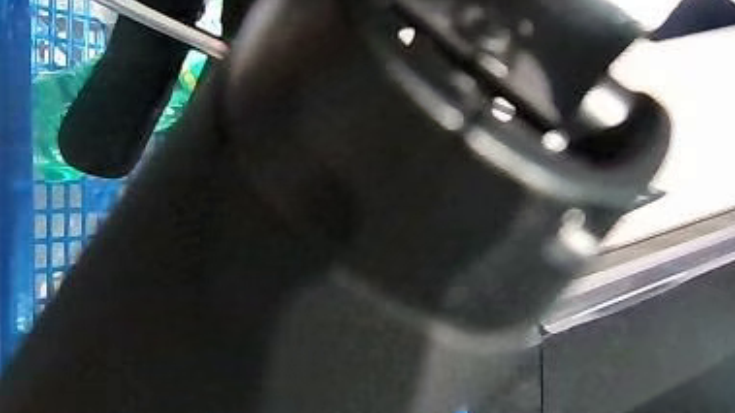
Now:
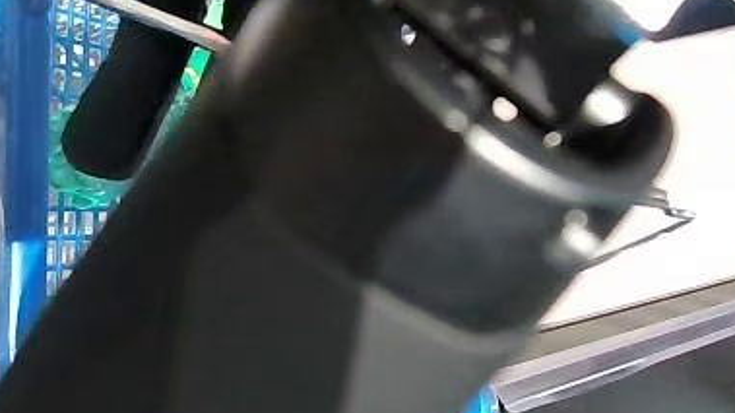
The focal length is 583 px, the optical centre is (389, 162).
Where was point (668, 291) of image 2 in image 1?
[711, 211]
